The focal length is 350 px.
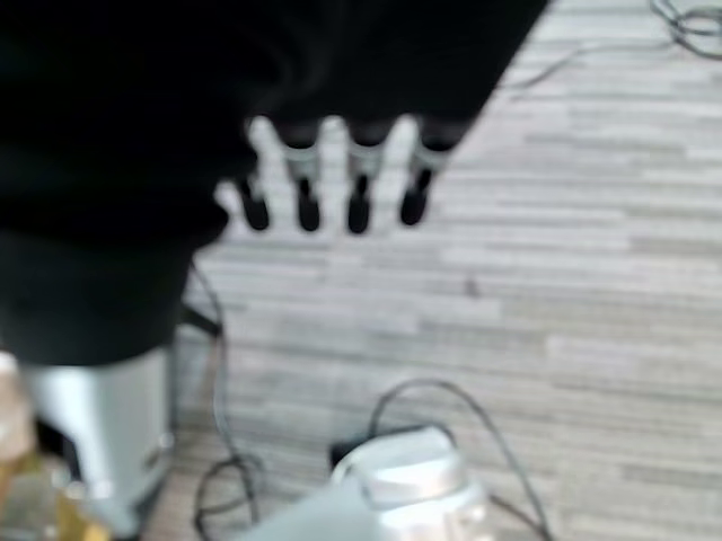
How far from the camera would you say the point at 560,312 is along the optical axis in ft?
2.15

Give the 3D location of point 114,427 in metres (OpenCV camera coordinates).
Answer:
(-0.074, 0.044, 0.113)

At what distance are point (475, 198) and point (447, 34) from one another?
776 mm

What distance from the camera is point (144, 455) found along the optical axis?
5.12 inches

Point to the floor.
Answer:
[587,282]

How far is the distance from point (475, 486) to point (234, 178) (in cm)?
28.2

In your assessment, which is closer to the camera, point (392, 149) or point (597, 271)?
point (597, 271)

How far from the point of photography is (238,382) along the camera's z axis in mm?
687

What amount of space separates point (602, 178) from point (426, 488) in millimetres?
792

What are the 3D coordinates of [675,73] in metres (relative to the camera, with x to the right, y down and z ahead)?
(0.790, -0.518, 0.846)

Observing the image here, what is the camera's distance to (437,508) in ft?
0.82

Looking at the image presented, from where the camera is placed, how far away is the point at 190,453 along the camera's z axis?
644mm

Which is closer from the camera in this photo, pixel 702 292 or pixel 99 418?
pixel 99 418

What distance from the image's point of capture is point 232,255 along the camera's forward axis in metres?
0.82

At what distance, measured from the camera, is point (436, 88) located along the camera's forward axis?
79mm

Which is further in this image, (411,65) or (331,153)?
(331,153)

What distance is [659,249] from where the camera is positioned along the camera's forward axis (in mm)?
678

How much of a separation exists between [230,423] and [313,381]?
168mm
